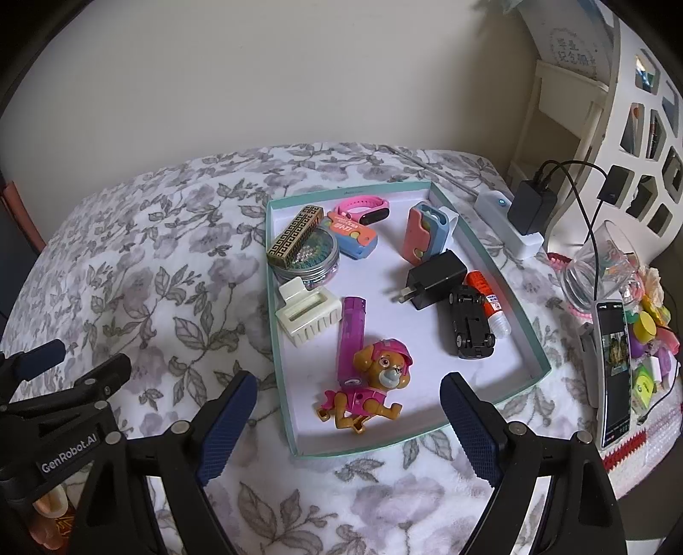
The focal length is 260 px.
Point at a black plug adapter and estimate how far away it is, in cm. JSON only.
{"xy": [436, 278], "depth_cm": 22.0}
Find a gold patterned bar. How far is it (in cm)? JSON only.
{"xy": [295, 237], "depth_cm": 23.8}
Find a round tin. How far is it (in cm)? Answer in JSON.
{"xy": [312, 256], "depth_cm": 24.9}
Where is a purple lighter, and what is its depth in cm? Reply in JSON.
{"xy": [351, 342], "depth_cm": 22.2}
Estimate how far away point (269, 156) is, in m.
0.447
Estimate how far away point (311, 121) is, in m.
0.444
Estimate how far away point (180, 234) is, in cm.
33.0
